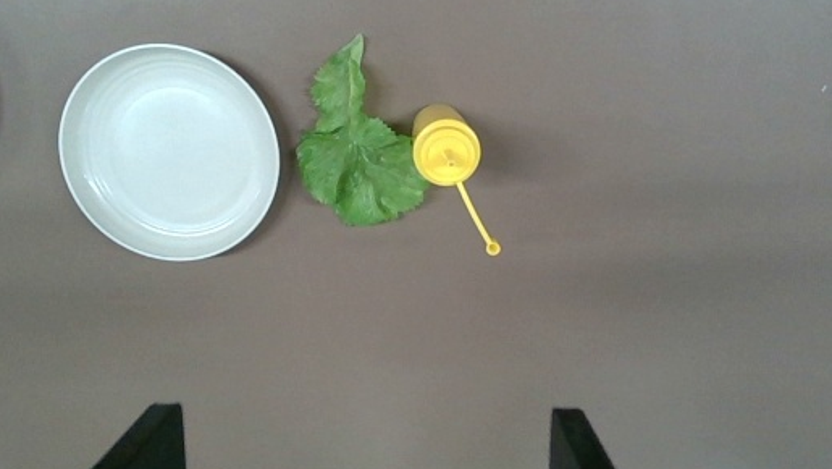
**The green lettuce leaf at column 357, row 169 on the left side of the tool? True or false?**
True

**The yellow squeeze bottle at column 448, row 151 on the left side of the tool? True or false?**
False

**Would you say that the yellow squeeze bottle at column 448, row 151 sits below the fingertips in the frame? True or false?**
False

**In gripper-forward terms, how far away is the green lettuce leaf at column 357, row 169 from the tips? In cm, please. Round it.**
41

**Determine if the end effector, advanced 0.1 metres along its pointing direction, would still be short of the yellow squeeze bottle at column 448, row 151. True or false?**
True

